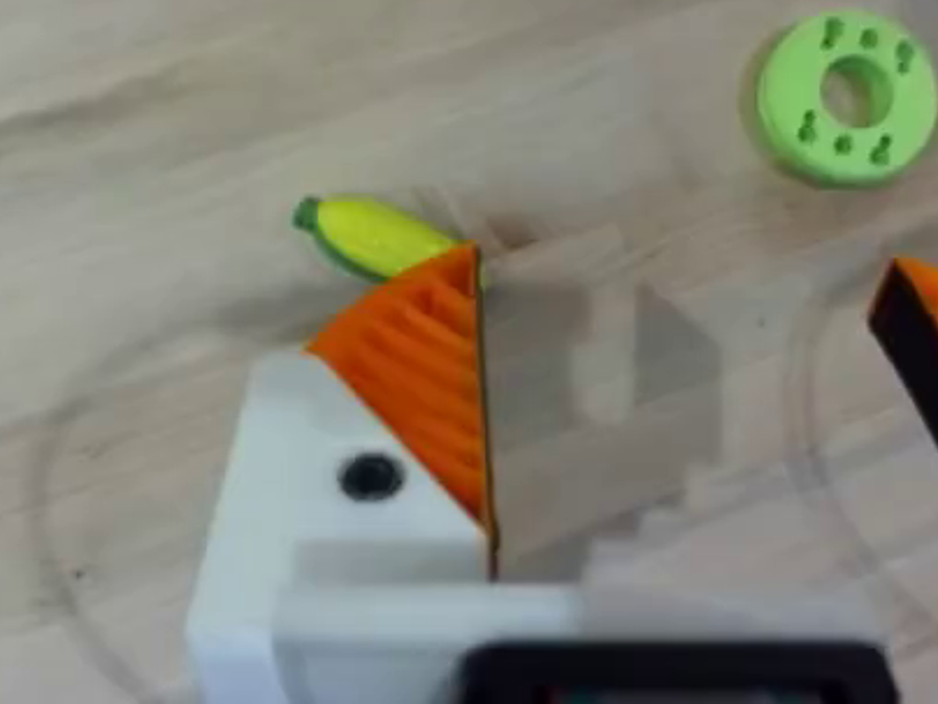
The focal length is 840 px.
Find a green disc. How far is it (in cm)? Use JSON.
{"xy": [848, 42], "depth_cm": 43.9}
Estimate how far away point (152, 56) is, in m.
0.43
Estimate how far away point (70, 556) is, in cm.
38.0
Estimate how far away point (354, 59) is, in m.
0.44
